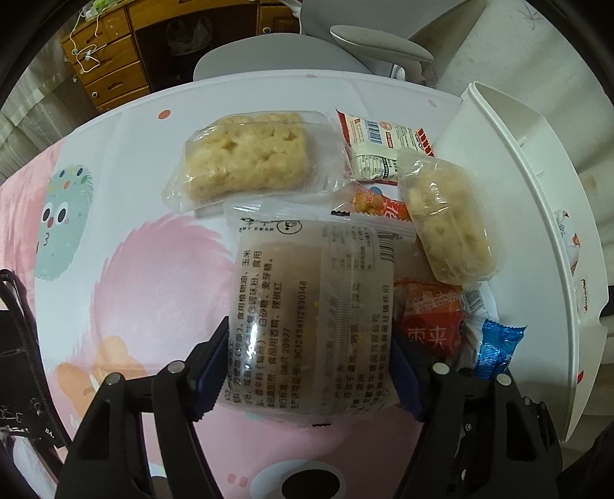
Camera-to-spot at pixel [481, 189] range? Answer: about 13.2 centimeters
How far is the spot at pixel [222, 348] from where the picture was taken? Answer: about 8.8 centimeters
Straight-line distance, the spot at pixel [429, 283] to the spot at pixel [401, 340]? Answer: about 5.7 centimeters
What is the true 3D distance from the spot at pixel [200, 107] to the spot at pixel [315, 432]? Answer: about 26.7 centimeters
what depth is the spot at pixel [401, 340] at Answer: about 9.0 centimeters
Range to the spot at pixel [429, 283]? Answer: about 13.0 centimeters
